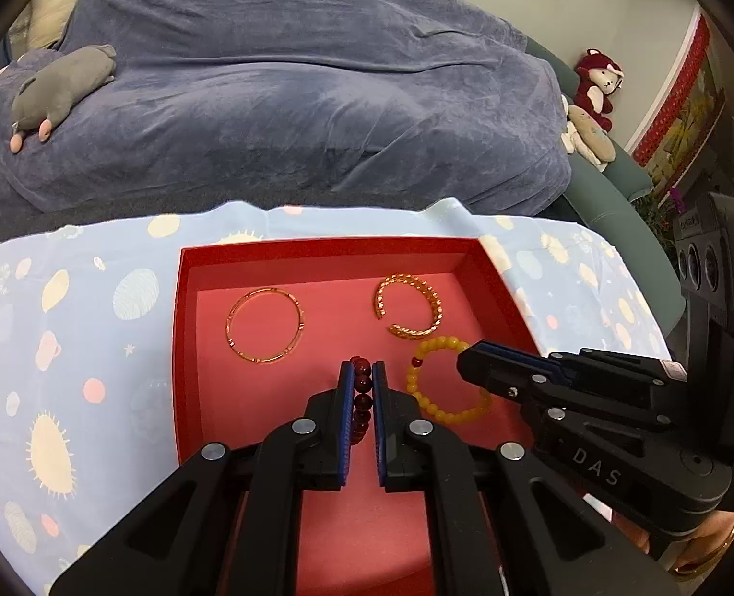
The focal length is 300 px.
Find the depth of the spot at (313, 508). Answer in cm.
About 14.5 cm
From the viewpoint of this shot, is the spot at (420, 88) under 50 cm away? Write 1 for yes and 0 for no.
0
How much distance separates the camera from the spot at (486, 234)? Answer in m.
About 0.301 m
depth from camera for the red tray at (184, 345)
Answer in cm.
About 15.2 cm
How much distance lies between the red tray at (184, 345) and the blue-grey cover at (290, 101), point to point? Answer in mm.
About 637 mm
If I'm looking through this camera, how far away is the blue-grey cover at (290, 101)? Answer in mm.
About 561 mm
